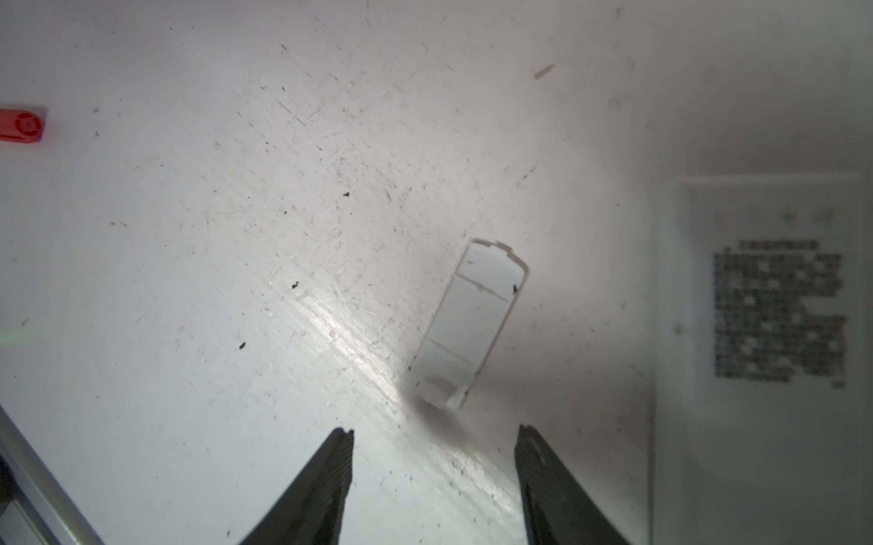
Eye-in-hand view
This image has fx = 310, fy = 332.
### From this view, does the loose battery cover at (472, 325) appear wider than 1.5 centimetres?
Yep.

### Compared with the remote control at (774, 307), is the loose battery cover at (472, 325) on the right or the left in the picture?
left

